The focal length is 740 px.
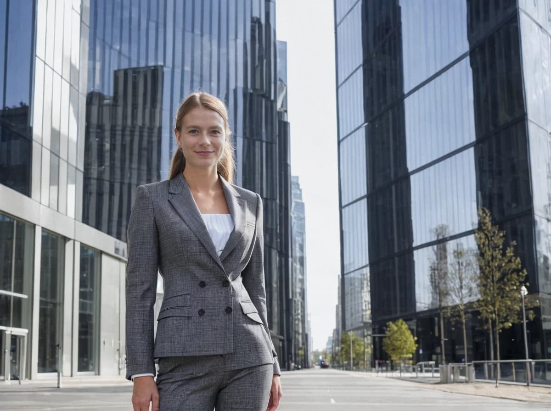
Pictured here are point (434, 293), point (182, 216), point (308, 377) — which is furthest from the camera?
point (434, 293)

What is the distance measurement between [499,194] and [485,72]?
31.6 ft

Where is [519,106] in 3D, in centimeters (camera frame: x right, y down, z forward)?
(1635, -667, 4972)

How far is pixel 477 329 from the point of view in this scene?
5409 cm

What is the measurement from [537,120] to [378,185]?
25823 millimetres

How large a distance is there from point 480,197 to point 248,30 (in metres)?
24.2

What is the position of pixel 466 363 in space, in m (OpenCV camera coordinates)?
(8.16, 6.77, 31.67)

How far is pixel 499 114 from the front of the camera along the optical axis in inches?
2047

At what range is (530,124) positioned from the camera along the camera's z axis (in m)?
48.8

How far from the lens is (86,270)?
35000 millimetres

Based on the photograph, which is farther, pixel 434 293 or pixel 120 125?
pixel 434 293

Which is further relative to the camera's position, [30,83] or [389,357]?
[389,357]

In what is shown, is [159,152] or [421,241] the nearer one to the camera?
[159,152]

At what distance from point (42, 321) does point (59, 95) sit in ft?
31.9

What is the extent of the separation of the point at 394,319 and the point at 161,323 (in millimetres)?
69450

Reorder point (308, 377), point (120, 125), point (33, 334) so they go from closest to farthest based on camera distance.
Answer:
1. point (33, 334)
2. point (308, 377)
3. point (120, 125)

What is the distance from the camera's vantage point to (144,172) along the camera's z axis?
171ft

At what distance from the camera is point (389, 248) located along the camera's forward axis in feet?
234

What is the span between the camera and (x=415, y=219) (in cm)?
6631

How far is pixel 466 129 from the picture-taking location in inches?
2263

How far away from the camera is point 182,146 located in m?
2.50

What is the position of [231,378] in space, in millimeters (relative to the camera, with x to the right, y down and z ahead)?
(-131, 517, 2215)

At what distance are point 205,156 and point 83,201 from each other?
47.8 meters
